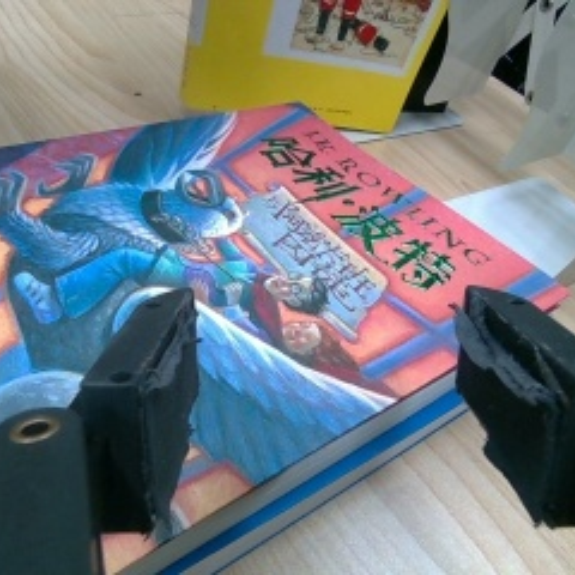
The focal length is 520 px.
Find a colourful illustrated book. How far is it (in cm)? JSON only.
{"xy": [327, 53], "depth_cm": 32.0}
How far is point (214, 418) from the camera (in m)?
0.139
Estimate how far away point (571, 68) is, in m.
0.336
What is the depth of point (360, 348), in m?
0.160
